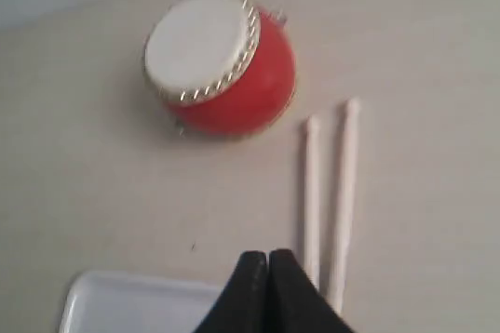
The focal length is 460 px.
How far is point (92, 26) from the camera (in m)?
0.664
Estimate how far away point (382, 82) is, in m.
0.425
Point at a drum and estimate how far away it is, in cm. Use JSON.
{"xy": [219, 61], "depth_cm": 38.6}
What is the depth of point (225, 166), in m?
0.472
